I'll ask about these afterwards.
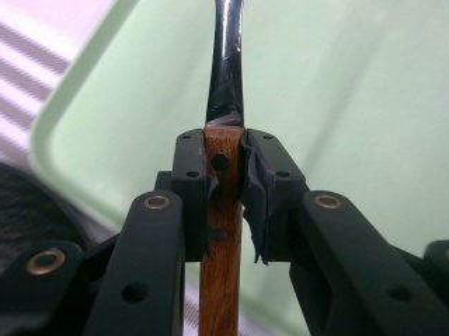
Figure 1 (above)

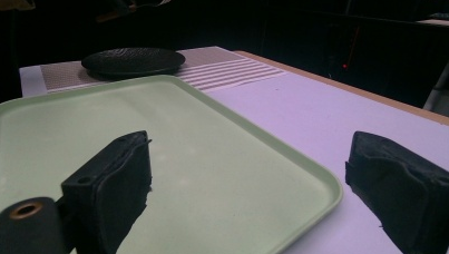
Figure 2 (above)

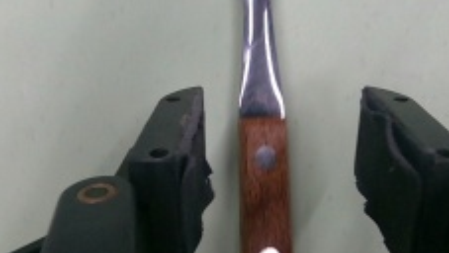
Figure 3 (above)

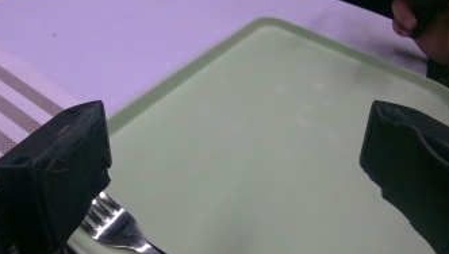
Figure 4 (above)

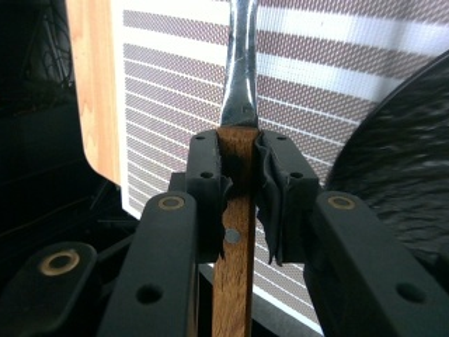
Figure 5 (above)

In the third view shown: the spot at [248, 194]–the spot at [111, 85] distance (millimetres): 50
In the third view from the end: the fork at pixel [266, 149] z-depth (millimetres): 118
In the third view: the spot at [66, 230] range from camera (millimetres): 66
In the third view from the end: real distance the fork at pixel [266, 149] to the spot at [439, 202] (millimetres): 51
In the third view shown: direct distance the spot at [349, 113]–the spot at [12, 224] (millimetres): 101
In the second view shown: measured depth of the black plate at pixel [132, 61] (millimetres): 542
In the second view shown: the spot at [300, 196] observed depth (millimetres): 220
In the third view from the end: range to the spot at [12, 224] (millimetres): 123
